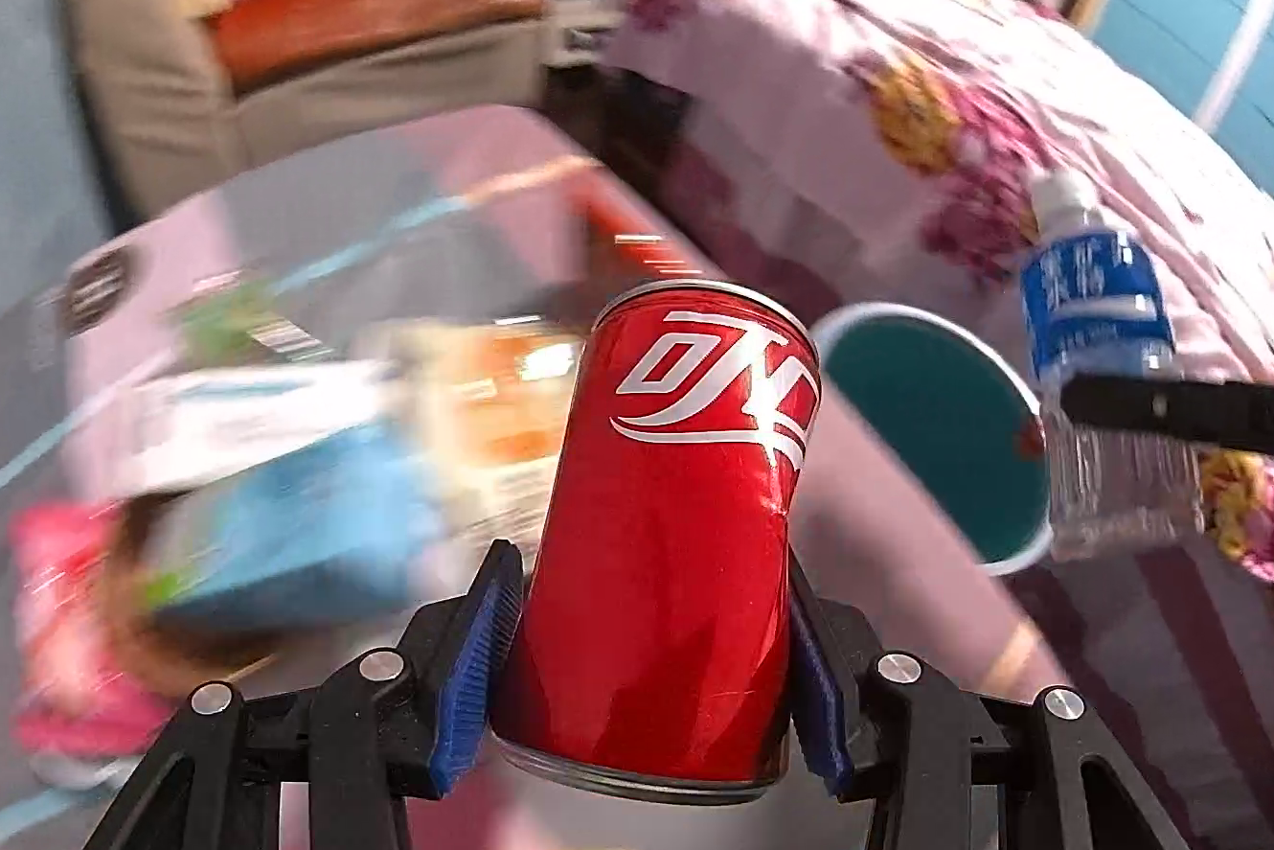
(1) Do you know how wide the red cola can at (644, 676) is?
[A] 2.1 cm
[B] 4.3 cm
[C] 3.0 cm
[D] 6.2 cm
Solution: B
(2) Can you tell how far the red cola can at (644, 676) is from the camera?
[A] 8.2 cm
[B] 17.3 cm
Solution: A
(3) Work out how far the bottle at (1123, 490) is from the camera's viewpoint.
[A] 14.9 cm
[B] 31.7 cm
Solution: A
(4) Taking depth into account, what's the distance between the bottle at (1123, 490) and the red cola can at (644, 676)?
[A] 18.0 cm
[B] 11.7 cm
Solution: A
